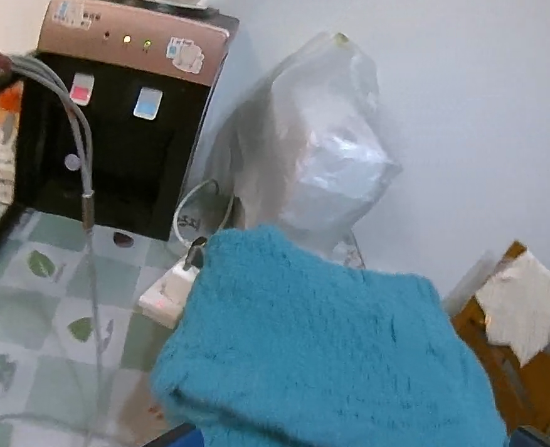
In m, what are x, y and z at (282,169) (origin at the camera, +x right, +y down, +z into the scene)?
(0.008, -0.068, 0.592)

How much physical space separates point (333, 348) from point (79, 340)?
32.1 centimetres

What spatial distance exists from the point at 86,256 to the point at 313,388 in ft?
1.49

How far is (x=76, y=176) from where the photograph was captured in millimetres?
753

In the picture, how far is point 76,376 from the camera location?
487 mm

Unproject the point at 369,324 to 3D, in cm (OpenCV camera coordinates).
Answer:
(9.0, 9.7, 44.2)

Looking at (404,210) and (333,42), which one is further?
(404,210)

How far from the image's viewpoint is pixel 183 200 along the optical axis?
0.78 meters

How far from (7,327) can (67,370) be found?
106 millimetres

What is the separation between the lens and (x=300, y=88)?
702mm

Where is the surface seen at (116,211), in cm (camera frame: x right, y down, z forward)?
(-26.2, -2.7, 75.3)

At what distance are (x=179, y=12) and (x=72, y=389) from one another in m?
0.52

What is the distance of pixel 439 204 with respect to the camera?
1.05 meters

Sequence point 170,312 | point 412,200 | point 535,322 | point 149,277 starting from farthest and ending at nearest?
point 412,200, point 535,322, point 149,277, point 170,312

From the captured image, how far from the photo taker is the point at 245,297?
418mm

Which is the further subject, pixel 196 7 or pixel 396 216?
pixel 396 216

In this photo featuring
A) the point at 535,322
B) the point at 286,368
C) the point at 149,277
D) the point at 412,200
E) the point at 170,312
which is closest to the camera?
the point at 286,368

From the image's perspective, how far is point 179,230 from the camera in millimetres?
750

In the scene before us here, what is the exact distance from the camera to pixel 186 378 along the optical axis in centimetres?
34.1

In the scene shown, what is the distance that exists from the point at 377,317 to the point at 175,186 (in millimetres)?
407

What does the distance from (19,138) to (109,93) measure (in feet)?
0.51

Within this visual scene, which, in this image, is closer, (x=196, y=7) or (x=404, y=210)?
(x=196, y=7)

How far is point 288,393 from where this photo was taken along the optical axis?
0.35 metres
